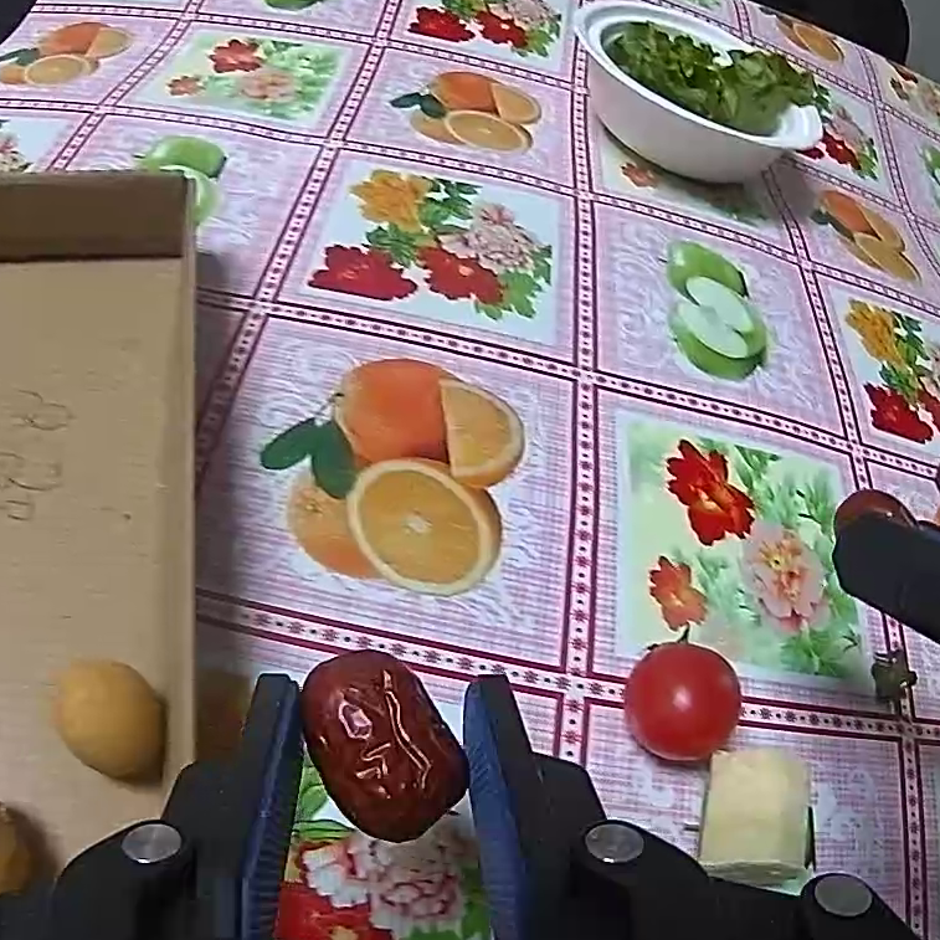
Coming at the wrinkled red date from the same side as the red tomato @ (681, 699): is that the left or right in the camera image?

right

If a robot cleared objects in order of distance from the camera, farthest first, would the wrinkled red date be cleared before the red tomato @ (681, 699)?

no

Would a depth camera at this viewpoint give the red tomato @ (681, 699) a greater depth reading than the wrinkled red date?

yes

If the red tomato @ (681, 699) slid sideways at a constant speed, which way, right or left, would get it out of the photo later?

left

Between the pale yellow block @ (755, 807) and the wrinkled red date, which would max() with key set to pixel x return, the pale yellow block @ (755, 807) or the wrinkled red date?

the pale yellow block

